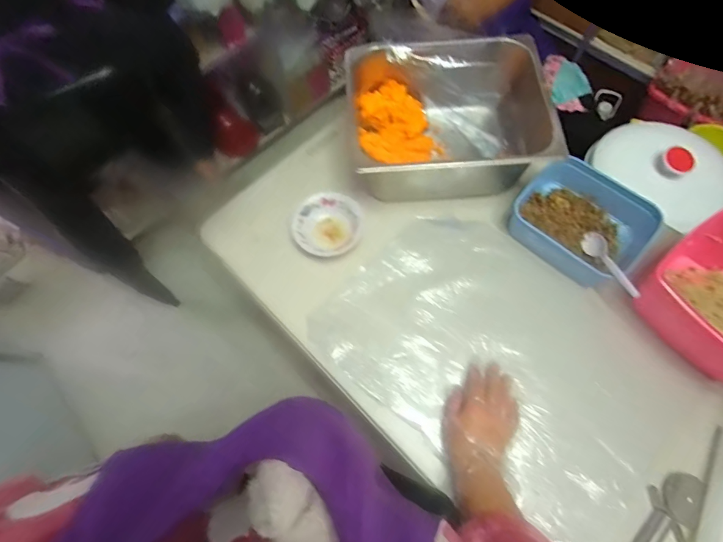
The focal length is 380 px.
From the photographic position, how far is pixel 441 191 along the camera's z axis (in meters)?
0.653

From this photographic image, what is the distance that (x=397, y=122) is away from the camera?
0.693 m

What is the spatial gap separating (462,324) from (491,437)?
0.193m

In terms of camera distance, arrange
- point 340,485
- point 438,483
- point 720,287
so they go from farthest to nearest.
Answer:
point 720,287 > point 438,483 > point 340,485

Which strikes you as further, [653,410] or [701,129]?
[701,129]

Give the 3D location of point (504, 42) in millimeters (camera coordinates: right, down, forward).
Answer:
(236, -379, 627)

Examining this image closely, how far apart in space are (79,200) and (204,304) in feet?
1.709

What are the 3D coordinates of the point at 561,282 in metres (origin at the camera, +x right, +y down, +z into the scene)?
(0.336, 0.019, 0.637)

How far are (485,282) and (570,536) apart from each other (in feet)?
1.209

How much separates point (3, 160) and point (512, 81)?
0.968 meters

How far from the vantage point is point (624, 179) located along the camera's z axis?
77.6 centimetres

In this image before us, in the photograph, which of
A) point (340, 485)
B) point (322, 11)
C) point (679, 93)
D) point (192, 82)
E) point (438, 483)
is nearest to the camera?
point (340, 485)

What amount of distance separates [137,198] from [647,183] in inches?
62.22

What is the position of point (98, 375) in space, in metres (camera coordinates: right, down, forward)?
(-0.928, 0.370, 1.337)

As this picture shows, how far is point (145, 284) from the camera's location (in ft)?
4.589

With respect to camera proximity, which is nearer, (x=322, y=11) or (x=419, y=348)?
(x=419, y=348)

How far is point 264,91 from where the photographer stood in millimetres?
1568

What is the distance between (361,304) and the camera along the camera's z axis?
632mm

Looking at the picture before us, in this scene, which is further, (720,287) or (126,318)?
(126,318)

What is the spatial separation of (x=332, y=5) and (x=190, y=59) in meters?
0.665

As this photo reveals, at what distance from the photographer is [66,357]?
1.301 meters

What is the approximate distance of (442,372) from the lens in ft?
1.911

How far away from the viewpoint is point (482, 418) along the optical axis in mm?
513
